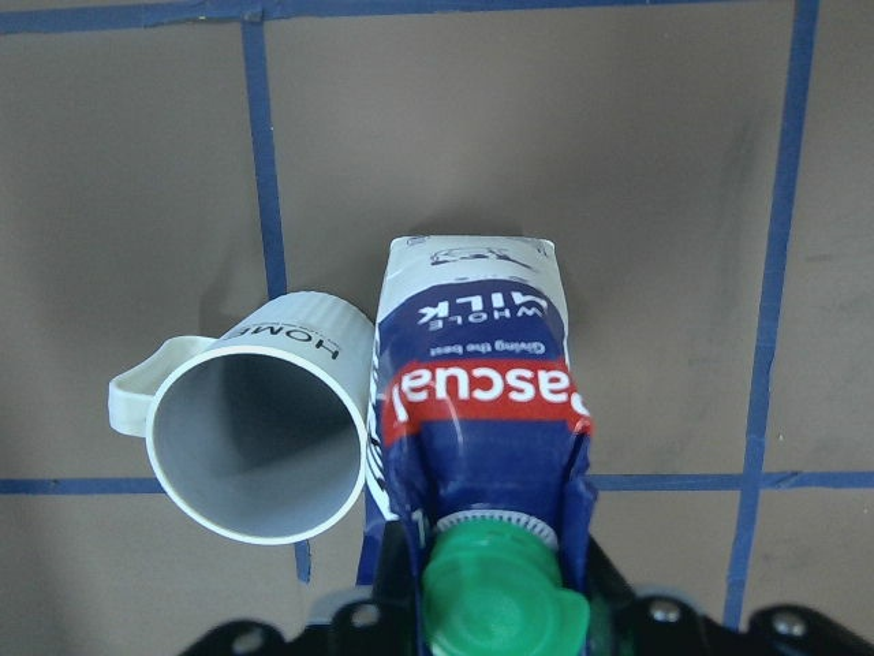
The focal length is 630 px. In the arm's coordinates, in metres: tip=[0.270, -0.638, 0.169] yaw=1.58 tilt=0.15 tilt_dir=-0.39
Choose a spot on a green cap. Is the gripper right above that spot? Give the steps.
Green cap: pixel (496, 597)
Going straight down, the gripper lands at: (482, 368)
Error right in the image ≈ 0.001 m
Error up in the image ≈ 0.012 m, after correcting for the viewing angle (in raw pixels, the point is below the landing spot)
Image right, in the arm's axes = (cos(yaw), sin(yaw)) = (cos(1.58), sin(1.58)) = (-0.009, 1.000)
Image up, in the arm's axes = (-sin(yaw), cos(yaw)) = (-1.000, -0.009)
Move = error right × image right + error up × image up = 0.001 × (-0.009, 1.000) + 0.012 × (-1.000, -0.009) = (-0.012, 0.001) m
New position = tip + move = (0.270, -0.638) + (-0.012, 0.001) = (0.258, -0.637) m
Distance to move = √((-0.012)² + 0.001²) = 0.012 m
Lined up (within 0.02 m)? 0.012 < 0.02, so yes
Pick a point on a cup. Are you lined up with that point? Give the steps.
Cup: pixel (250, 416)
Going straight down, the gripper lands at: (482, 368)
Error right in the image ≈ -0.115 m
Error up in the image ≈ -0.018 m
Image right, in the arm's axes = (cos(yaw), sin(yaw)) = (cos(1.58), sin(1.58)) = (-0.009, 1.000)
Image up, in the arm's axes = (-sin(yaw), cos(yaw)) = (-1.000, -0.009)
Move = error right × image right + error up × image up = -0.115 × (-0.009, 1.000) + (-0.018) × (-1.000, -0.009) = (0.019, -0.115) m
New position = tip + move = (0.270, -0.638) + (0.019, -0.115) = (0.289, -0.753) m
Distance to move = √(0.019² + (-0.115)²) = 0.117 m
Lined up (within 0.02 m)? 0.117 ≥ 0.02, so no
